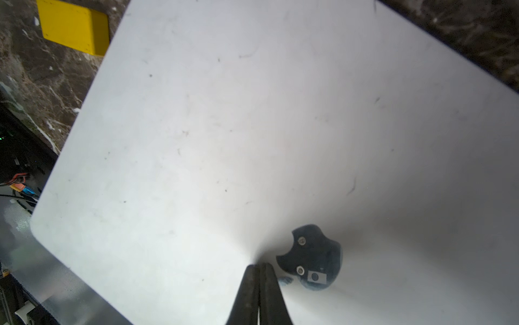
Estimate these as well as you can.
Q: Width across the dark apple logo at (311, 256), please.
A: approx. 3.1 centimeters
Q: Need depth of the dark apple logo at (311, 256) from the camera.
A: approx. 10.2 centimeters
